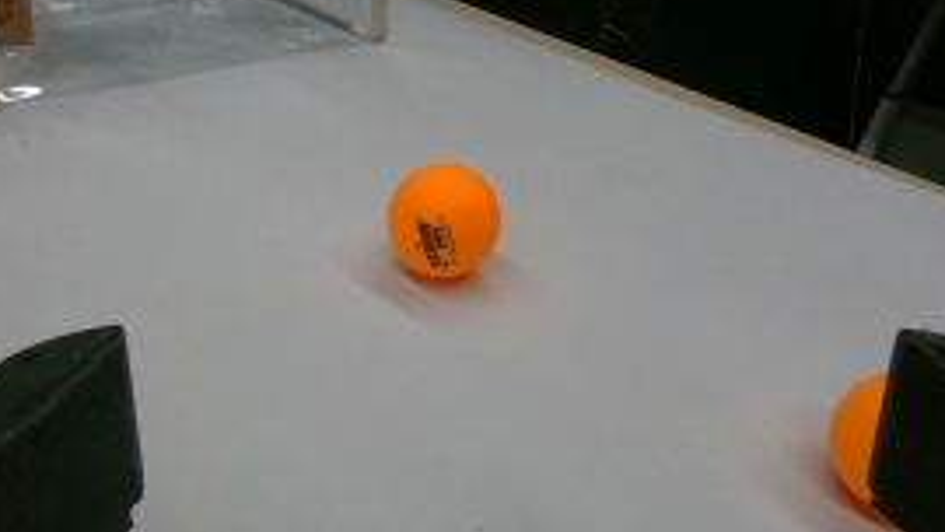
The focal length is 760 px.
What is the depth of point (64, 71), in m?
0.376
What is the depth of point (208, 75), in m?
0.404
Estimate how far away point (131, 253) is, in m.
0.263
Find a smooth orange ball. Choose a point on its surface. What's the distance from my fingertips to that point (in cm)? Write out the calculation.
Where the fingertips would meet: at (499, 351), depth ~ 11.2 cm
Smooth orange ball: at (442, 204), depth ~ 25.3 cm
Ahead = object depth - fingertip depth = 25.3 - 11.2 = 14.1 cm
Right of the fingertips ~ -0.8 cm
Down from the fingertips ~ -4.0 cm
Total distance = sqrt(ahead**2 + right**2 + down**2) = sqrt(14.1**2 + (-0.8)**2 + (-4.0)**2) = 14.7 cm
